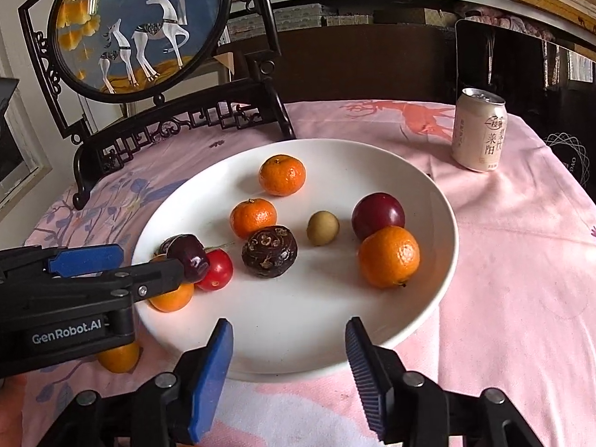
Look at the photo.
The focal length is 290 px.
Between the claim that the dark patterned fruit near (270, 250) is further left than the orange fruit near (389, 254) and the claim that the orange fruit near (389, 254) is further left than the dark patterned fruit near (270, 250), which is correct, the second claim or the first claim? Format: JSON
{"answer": "the first claim"}

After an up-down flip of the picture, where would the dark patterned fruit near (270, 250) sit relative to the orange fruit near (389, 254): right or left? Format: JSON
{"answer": "left"}

